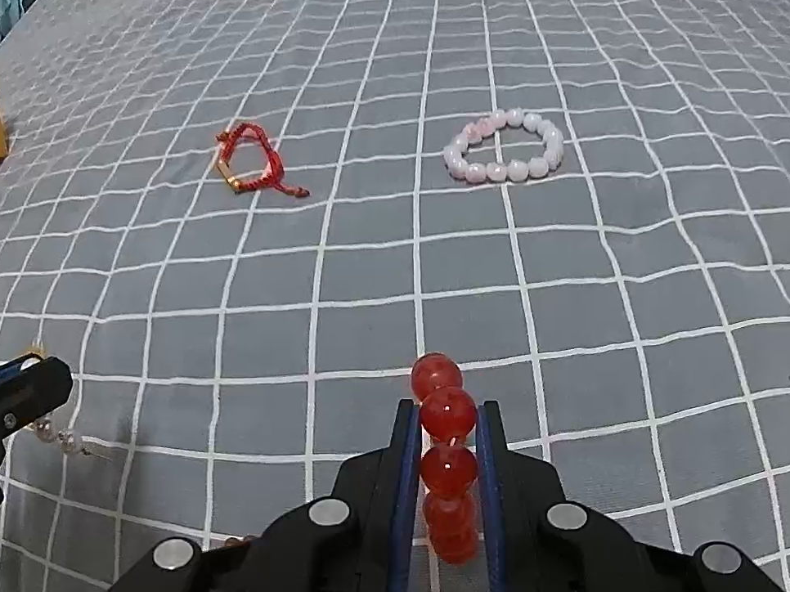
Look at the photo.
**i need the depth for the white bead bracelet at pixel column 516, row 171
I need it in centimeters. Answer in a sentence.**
The white bead bracelet at pixel column 516, row 171 is at a depth of 27.5 cm.

